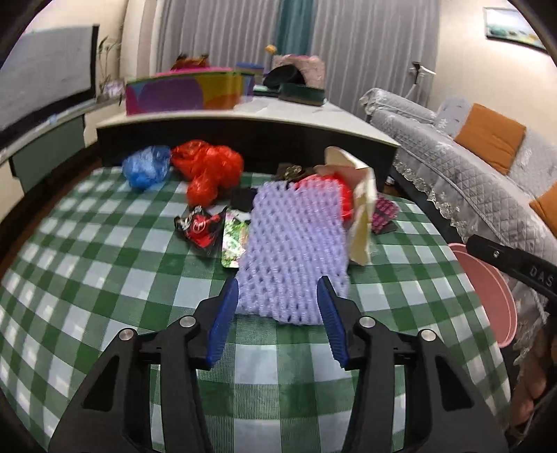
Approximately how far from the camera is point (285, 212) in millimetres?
203

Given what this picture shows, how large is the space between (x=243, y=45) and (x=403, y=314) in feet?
7.44

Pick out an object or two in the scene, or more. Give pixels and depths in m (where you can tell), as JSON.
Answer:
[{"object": "lilac foam net sleeve", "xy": [290, 251]}, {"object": "green-checked counter", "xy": [104, 251], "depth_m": 0.186}]

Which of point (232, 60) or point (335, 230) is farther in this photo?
point (232, 60)

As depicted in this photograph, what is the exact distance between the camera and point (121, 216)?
0.770 ft

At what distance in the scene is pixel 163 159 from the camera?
29.4cm

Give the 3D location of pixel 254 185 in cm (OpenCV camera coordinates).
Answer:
(-3.8, -6.6, 33.2)

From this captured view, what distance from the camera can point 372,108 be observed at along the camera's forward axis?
139.1cm

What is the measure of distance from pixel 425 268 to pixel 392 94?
1780 mm

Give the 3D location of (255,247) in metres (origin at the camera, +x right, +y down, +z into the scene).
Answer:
(-0.020, 0.018, 0.188)

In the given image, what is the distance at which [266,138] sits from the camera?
320mm

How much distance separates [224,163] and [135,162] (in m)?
0.15

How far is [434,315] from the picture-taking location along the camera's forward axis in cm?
17.6

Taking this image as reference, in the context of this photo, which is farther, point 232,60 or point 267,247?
point 232,60

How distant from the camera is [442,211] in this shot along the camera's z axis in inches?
27.65

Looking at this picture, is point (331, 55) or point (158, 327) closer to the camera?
point (158, 327)

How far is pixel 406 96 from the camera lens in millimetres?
1616

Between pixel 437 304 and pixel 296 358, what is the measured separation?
17.7cm
